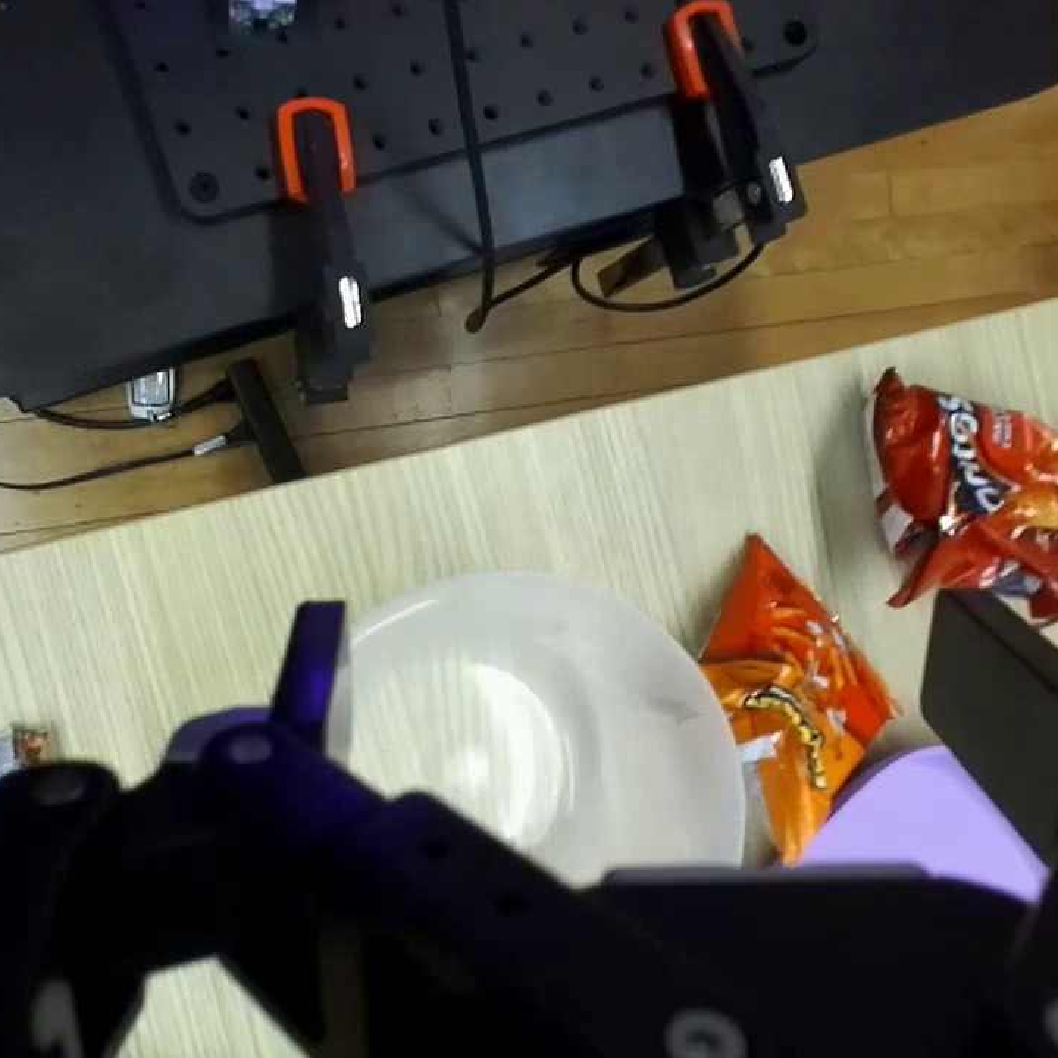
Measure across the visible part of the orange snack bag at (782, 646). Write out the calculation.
Physical size ≈ 11.8 cm
Edge pixels: (743, 553), (840, 786)
Apparent size = √((840 - 743)² + (786 - 553)²) = 252 px
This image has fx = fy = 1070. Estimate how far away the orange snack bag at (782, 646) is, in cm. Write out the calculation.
Distance from the camera = focal length × physical size / apparent size = 1070 × 11.8 / 252 = 50.1 cm
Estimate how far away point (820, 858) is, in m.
0.55
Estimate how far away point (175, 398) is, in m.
1.16
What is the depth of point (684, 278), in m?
0.57
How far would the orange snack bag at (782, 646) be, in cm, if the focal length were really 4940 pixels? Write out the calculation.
Distance from the camera = focal length × physical size / apparent size = 4940 × 11.8 / 252 = 231.3 cm
